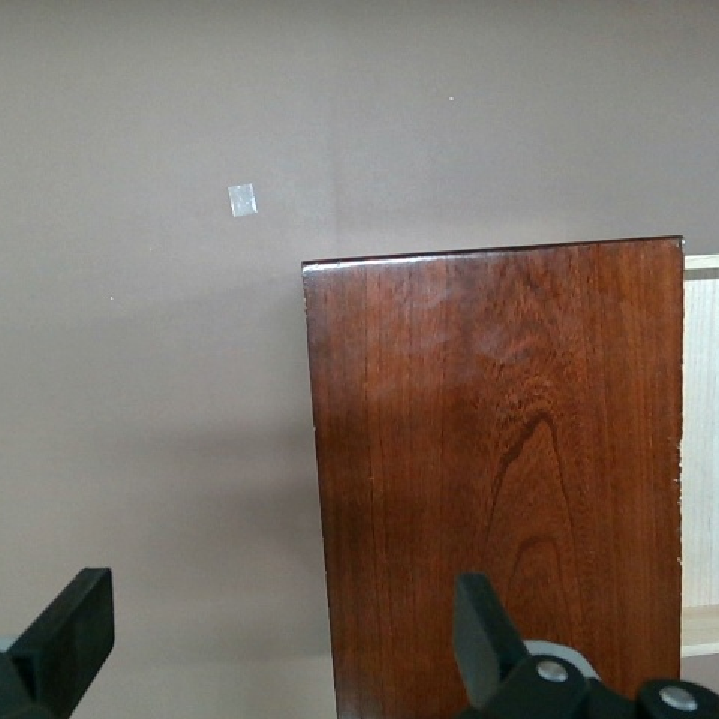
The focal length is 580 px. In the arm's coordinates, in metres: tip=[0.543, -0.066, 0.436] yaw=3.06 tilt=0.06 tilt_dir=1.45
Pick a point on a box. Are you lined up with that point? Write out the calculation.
Box: at (496, 480)
Where the gripper would land: (313, 361)
Offset right in the image ≈ 0.129 m
Offset up in the image ≈ -0.056 m
Image right, in the arm's axes = (cos(yaw), sin(yaw)) = (cos(3.06), sin(3.06)) = (-0.997, 0.082)
Image up, in the arm's axes = (-sin(yaw), cos(yaw)) = (-0.082, -0.997)
Move = offset right × image right + offset up × image up = 0.129 × (-0.997, 0.082) + (-0.056) × (-0.082, -0.997) = (-0.124, 0.066) m
Goal = tip + move = (0.543, -0.066) + (-0.124, 0.066) = (0.419, 0.000) m
Length of the move = √((-0.124)² + 0.066²) = 0.140 m
Lined up (within 0.02 m)? 0.140 ≥ 0.02, so no
